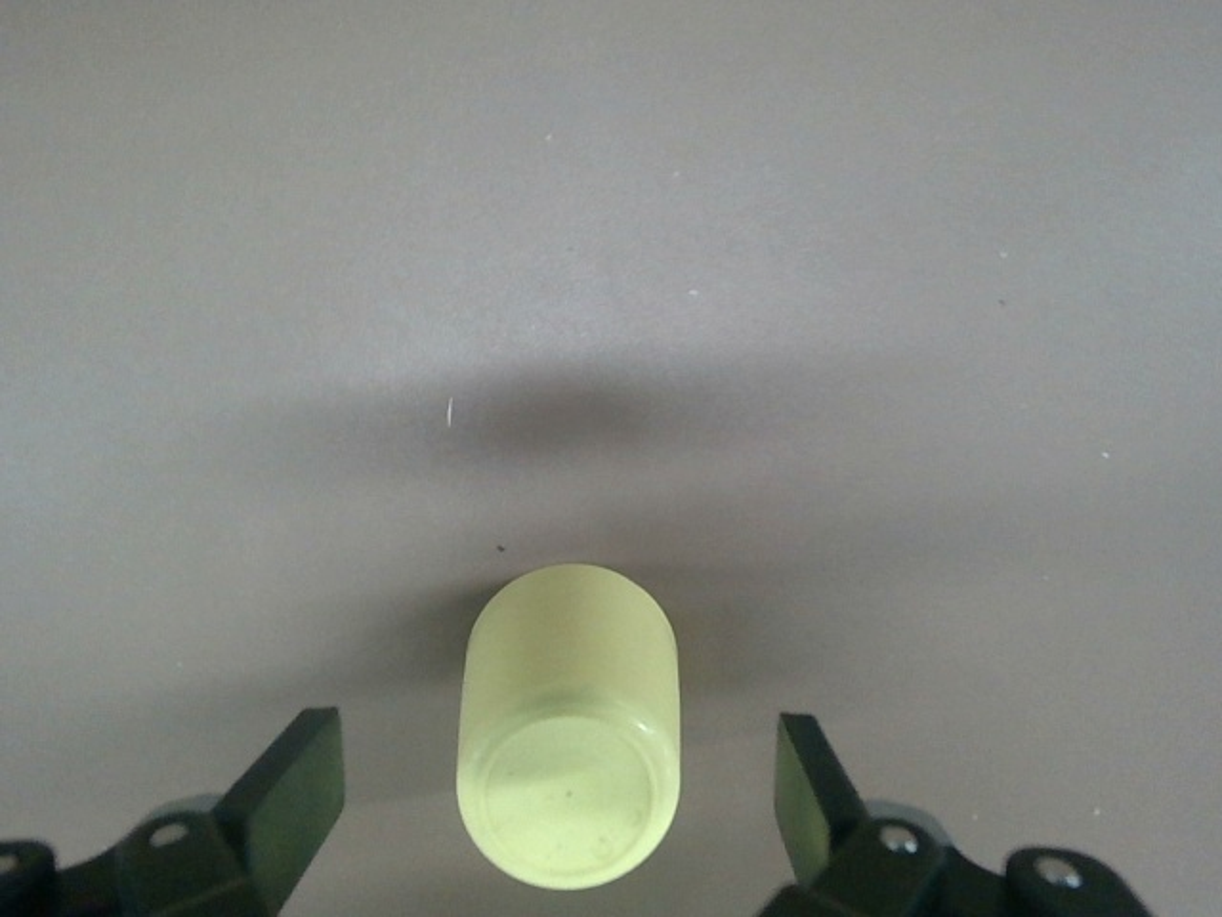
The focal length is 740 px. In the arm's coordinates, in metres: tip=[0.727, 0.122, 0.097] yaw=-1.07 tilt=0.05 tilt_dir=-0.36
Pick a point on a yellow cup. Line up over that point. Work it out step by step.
Yellow cup: pixel (569, 679)
Spot straight below the gripper: (568, 698)
Error right in the image ≈ 0.000 m
Error up in the image ≈ 0.002 m
Image right, in the arm's axes = (cos(yaw), sin(yaw)) = (cos(-1.07), sin(-1.07)) = (0.480, -0.877)
Image up, in the arm's axes = (-sin(yaw), cos(yaw)) = (0.877, 0.480)
Move = error right × image right + error up × image up = 0.000 × (0.480, -0.877) + 0.002 × (0.877, 0.480) = (0.002, 0.001) m
Target = tip + move = (0.727, 0.122) + (0.002, 0.001) = (0.729, 0.123) m
Distance to move = √(0.002² + 0.001²) = 0.002 m
Lined up already (within 0.02 m)? 0.002 < 0.02, so yes
